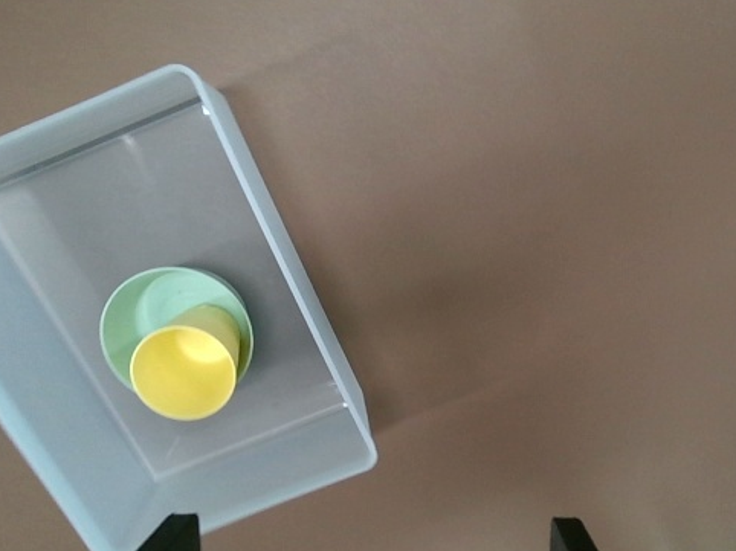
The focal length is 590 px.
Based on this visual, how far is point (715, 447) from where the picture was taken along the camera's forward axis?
22.92 inches

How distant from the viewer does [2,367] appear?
461 mm

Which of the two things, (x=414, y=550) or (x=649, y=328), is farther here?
(x=414, y=550)

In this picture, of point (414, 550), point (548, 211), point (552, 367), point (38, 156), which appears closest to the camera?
point (38, 156)

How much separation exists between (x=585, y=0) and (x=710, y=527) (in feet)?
1.82

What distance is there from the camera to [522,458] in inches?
22.86

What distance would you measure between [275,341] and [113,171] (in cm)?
19.4

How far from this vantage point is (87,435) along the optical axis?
0.52 meters

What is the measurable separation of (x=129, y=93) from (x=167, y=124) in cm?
9.4

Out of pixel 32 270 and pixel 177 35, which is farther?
pixel 32 270

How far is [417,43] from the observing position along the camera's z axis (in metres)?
0.48

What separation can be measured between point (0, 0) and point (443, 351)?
17.63 inches

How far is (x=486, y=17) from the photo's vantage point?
0.48m

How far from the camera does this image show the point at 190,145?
49.9 centimetres

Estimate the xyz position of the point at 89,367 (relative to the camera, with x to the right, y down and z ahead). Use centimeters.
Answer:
(-25.0, 8.3, 55.0)

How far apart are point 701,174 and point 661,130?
0.186 feet

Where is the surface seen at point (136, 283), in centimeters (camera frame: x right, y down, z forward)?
(-19.3, 0.7, 51.2)

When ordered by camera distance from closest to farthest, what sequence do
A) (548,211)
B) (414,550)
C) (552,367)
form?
(548,211), (552,367), (414,550)

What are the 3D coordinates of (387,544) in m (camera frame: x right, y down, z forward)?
(0.020, 0.281, 0.605)

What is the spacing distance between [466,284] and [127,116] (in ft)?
1.00

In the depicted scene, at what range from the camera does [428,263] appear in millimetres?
527

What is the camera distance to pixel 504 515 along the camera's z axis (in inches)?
23.56

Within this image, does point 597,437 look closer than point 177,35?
No
